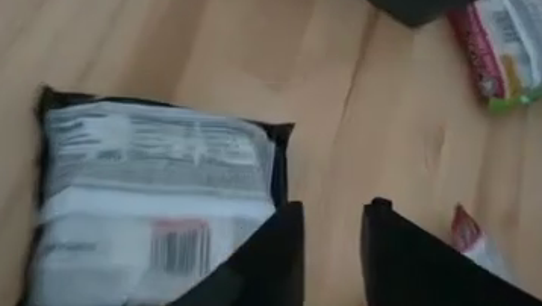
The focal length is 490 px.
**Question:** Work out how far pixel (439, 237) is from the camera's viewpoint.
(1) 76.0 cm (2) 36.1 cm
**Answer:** 2

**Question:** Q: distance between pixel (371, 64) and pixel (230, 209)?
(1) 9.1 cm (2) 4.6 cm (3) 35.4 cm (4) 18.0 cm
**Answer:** 4

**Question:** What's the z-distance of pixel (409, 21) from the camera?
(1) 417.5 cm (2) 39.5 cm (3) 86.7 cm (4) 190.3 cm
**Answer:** 2

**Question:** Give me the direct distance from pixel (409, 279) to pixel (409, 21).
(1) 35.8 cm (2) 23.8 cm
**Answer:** 1

